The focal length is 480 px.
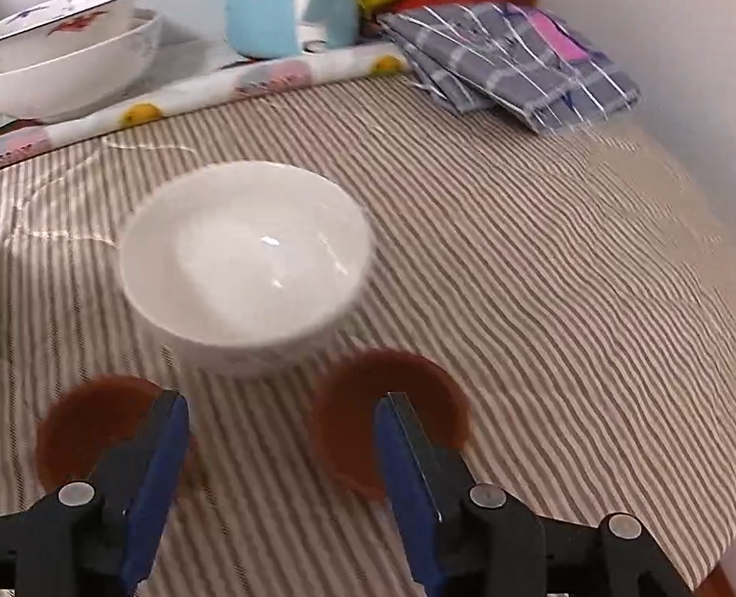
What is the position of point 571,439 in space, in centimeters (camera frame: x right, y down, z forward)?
(11.5, 7.7, 24.1)

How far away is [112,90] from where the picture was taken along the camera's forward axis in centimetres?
34.2

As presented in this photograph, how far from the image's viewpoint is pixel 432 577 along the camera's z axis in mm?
68

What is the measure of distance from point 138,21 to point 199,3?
0.135 metres

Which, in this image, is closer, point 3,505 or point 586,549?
point 586,549

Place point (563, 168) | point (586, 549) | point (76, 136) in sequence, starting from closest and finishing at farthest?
point (586, 549) < point (76, 136) < point (563, 168)

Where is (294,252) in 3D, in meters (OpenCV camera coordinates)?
(-0.040, -0.025, 0.258)

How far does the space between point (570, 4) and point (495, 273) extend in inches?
23.24

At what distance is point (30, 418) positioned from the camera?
0.202 meters

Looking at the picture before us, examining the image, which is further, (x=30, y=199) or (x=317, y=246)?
(x=30, y=199)

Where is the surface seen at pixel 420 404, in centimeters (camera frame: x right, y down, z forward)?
(2.5, 5.0, 22.2)

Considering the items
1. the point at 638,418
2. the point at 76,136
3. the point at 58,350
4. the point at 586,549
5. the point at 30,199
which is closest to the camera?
the point at 586,549

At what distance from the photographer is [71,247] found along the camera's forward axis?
0.277 m

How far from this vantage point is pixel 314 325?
19.4 cm

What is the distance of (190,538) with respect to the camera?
0.607 feet

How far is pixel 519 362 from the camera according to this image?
0.266 meters

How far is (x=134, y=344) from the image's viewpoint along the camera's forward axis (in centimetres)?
24.1

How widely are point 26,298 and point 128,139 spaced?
0.573 ft

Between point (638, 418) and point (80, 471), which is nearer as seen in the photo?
point (80, 471)

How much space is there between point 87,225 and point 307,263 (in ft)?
0.551

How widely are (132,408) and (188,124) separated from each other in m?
0.274

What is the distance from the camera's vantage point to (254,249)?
261mm

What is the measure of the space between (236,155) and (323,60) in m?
0.148
